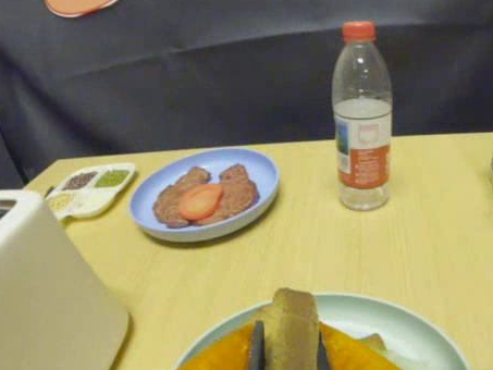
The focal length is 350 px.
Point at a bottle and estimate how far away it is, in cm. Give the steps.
Pixel: (362, 97)
Opposite edges: (334, 115), (391, 115)
Apparent size = 391 - 334 = 57 px
Physical size: about 6.0 cm
Distance = focal length * physical size / apparent size = 350 * 6.0 / 57 = 36.8 cm
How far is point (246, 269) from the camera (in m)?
0.35
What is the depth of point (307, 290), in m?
0.31
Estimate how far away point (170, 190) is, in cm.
48.1
